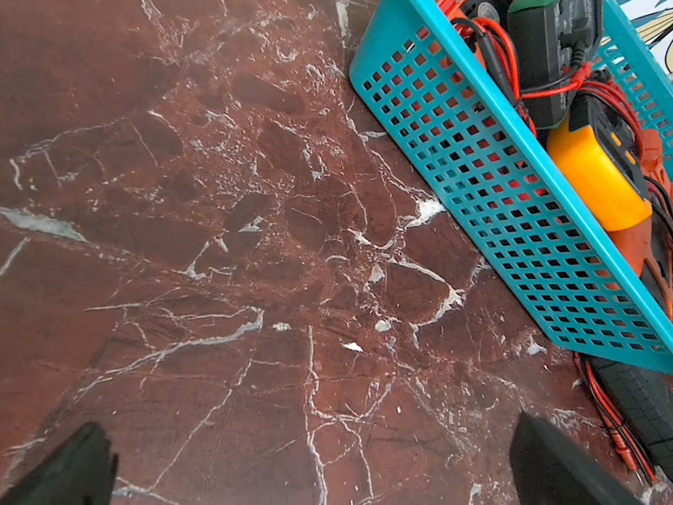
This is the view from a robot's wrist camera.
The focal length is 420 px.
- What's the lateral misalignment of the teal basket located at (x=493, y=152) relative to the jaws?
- 11.3 centimeters to the right
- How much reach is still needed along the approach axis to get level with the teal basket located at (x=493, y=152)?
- 18.5 centimeters
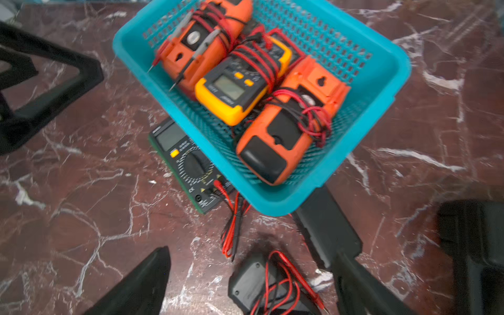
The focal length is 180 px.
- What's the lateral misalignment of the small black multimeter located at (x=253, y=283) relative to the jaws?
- 0.7 centimeters to the right
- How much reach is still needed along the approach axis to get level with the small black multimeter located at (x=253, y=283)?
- 7.4 centimeters
